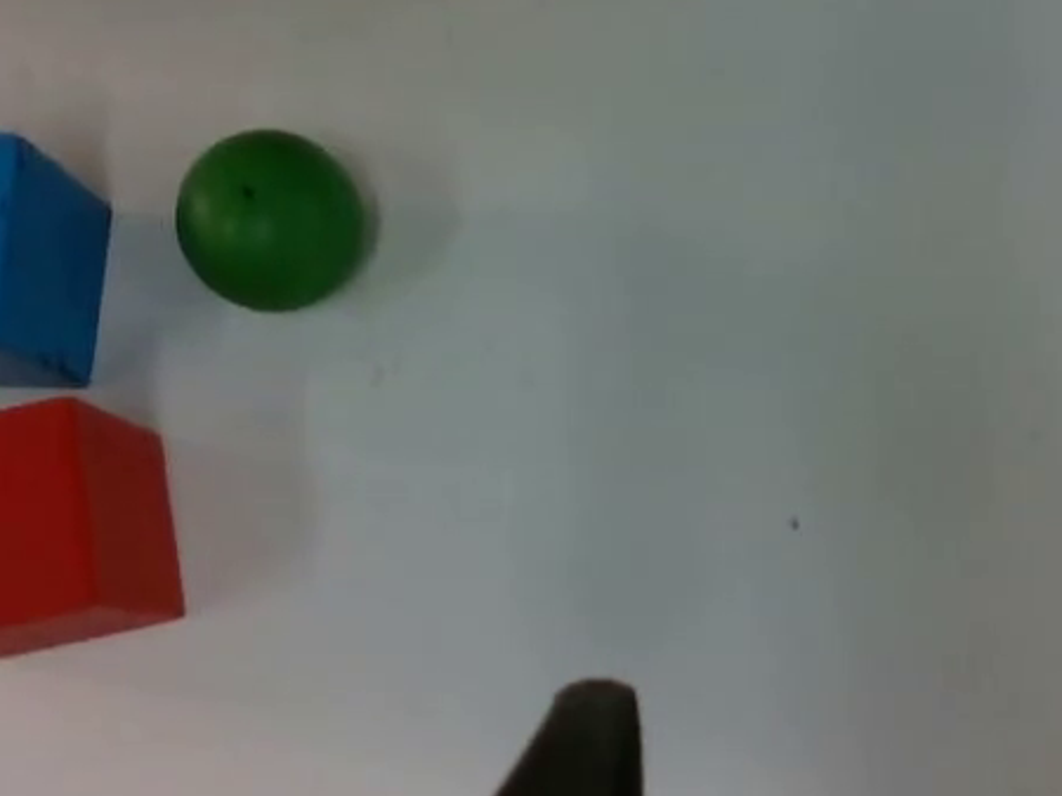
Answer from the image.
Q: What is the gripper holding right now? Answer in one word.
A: Nothing
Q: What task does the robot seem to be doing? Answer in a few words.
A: Picking up or sorting toy blocks
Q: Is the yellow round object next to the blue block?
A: The round object next to the blue block is green, not yellow.
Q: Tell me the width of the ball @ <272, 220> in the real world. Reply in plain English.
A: A gripper closing on the ball @ <272, 220> needs an opening of about 0.045m.
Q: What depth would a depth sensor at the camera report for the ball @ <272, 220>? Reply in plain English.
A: Relative to the camera, the ball @ <272, 220> sits at a depth of 0.342m.
